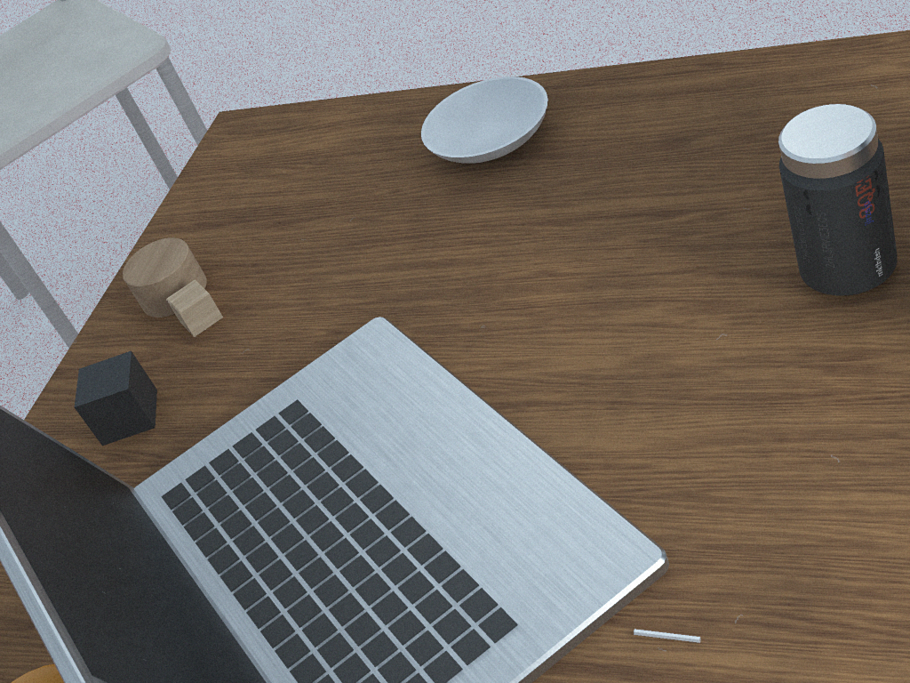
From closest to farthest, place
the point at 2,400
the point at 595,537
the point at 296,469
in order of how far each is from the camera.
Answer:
the point at 595,537, the point at 296,469, the point at 2,400

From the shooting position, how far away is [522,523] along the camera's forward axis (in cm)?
76.9

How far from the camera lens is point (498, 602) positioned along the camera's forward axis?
2.408ft

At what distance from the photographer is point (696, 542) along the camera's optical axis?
2.415ft

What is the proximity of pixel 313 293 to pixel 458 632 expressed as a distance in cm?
36.3

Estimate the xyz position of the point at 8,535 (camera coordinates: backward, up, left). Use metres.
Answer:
(-0.621, -0.091, 0.208)

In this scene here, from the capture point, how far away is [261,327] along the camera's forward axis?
1.003 metres

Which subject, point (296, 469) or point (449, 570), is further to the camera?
point (296, 469)

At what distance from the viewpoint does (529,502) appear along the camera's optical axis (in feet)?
2.557

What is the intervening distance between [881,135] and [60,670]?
26.17 inches

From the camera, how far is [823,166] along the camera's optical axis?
30.11 inches

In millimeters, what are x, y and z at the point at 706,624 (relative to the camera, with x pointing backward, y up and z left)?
(-697, -148, -131)

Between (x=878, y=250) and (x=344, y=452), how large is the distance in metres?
0.355

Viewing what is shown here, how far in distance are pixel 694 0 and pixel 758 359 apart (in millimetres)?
1993

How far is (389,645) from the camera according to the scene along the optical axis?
2.413ft

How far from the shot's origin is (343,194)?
1.098 m

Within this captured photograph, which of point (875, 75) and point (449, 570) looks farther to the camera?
point (875, 75)
